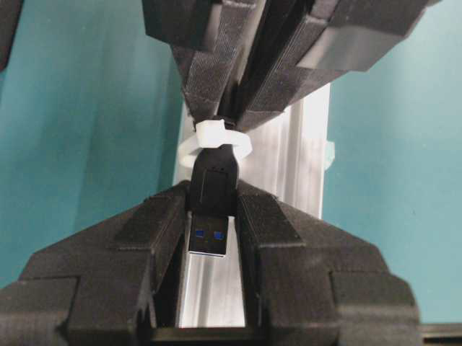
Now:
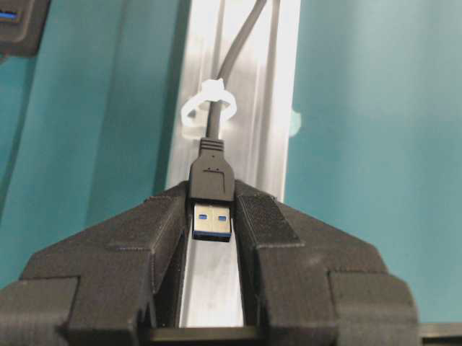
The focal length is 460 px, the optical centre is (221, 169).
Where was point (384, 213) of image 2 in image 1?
[442, 268]
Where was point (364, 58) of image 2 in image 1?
[412, 70]
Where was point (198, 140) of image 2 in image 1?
hidden
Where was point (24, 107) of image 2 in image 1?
out of view
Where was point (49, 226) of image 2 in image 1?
hidden
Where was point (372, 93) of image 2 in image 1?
[423, 115]
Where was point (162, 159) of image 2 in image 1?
hidden
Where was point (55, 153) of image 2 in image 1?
[27, 197]
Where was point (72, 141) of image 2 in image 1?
[48, 181]
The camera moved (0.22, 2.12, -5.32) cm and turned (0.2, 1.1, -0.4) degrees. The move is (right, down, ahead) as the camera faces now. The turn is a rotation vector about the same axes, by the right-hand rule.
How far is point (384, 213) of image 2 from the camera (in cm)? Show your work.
In image 1: (442, 268)
Lens distortion: small
Without the rotation = (442, 268) rotated by (-0.2, -1.1, 0.4) degrees = (431, 270)
Shift in y = 270 - 213 = 57 px
Pixels from centre = 270 - 169 = 101 px
Depth = (focal length * move down - pixels from centre * move ahead) / shift = (460 * 2.12 - 101 * (-5.32)) / 57 = (975.2 - (-537.32)) / 57 = 1512.52 / 57 = 26.5 cm
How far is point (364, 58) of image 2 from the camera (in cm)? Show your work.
In image 1: (412, 70)
Lens distortion: small
Without the rotation = (412, 70) rotated by (-0.2, -1.1, 0.4) degrees = (402, 74)
Shift in x = 402 - 364 = 38 px
Pixels from centre = 402 - 221 = 181 px
Depth = (focal length * move right - pixels from centre * move ahead) / shift = (460 * 0.22 - 181 * (-5.32)) / 38 = (101.2 - (-962.92)) / 38 = 1064.12 / 38 = 28.0 cm
